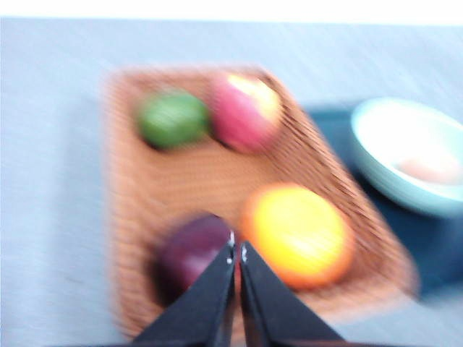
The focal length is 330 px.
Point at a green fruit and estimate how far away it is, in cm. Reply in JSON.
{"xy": [172, 117], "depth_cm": 32.7}
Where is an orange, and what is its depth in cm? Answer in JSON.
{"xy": [298, 231], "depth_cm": 23.3}
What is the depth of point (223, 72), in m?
0.393
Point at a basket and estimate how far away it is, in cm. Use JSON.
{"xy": [158, 187], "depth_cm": 32.0}
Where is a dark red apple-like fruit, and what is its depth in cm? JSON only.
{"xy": [193, 245], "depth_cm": 21.3}
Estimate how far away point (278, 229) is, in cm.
23.6
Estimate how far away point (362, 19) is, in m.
0.766
